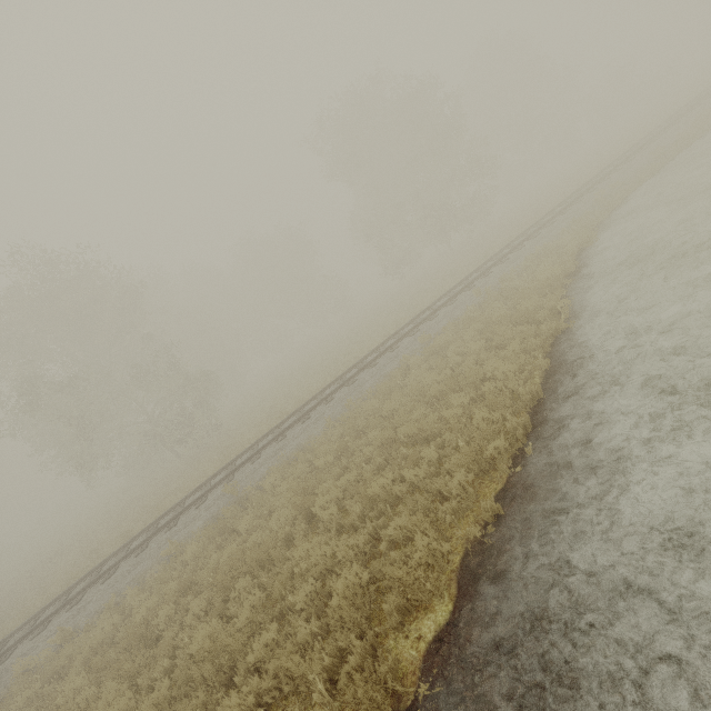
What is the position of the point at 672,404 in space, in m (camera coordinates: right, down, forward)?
(4.99, 0.78, 5.59)

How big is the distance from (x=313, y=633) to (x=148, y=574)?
860 cm

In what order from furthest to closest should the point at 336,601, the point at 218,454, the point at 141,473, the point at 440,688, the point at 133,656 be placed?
the point at 141,473 > the point at 218,454 > the point at 133,656 > the point at 336,601 > the point at 440,688

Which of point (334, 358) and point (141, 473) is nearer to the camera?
point (334, 358)

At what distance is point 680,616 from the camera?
347 cm

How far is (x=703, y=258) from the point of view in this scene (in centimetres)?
882

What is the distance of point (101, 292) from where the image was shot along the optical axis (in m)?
25.7

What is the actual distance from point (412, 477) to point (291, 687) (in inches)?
139

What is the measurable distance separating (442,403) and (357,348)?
13560 millimetres

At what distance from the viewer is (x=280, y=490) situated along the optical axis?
10.5m

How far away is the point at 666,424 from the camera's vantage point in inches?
211

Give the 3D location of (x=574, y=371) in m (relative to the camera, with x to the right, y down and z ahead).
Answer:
(4.75, 0.35, 7.69)

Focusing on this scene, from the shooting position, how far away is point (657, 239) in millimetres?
11266

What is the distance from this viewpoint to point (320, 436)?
12.8 m

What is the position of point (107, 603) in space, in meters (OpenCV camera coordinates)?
(-7.51, 7.51, 10.76)

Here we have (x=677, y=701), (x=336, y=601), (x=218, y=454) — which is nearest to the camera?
(x=677, y=701)

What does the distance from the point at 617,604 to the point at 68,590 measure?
1800cm

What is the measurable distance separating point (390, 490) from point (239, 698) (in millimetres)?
3898

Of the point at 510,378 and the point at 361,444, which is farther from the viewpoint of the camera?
the point at 361,444

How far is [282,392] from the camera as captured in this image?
24156 millimetres

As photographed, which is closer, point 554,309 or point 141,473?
point 554,309

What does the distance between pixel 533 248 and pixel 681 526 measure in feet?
50.5
